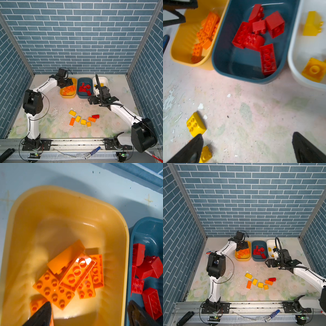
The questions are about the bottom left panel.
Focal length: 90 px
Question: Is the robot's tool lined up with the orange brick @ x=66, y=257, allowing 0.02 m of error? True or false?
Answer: false

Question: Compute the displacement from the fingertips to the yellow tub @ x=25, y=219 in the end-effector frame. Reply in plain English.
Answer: 0.085 m to the left, 0.068 m up and 0.069 m forward, relative to the hand.

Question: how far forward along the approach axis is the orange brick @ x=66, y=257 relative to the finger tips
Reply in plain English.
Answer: About 0.069 m along the axis.

